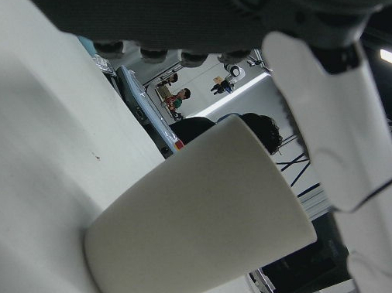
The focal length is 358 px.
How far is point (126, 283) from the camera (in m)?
0.174
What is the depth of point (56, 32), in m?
0.434
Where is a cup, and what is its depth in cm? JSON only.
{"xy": [196, 239], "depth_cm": 15.8}
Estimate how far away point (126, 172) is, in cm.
36.9
